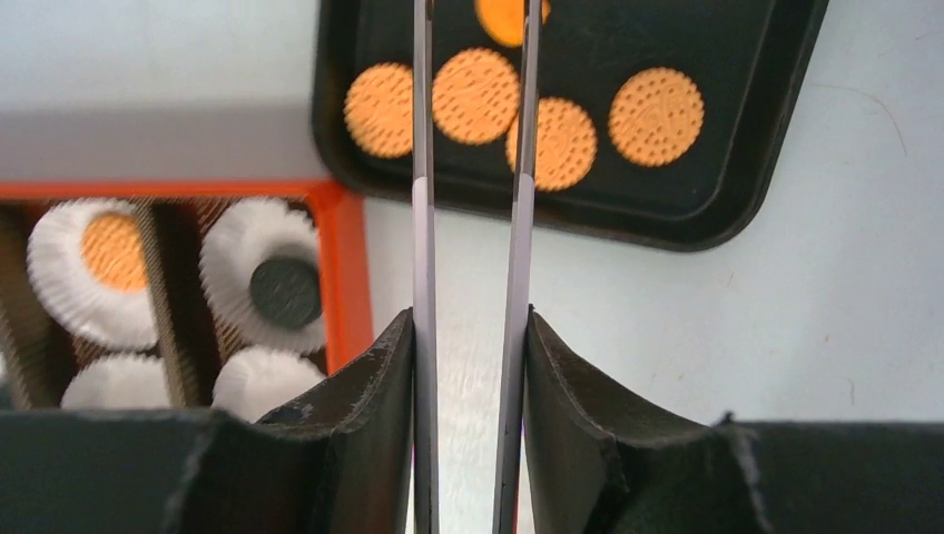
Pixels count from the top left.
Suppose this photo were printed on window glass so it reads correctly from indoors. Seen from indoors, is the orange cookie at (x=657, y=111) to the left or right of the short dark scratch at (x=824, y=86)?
Left.
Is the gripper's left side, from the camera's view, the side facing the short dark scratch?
No.
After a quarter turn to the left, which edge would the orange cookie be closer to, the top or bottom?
Top.
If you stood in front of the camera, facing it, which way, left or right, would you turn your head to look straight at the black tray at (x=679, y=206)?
Left.
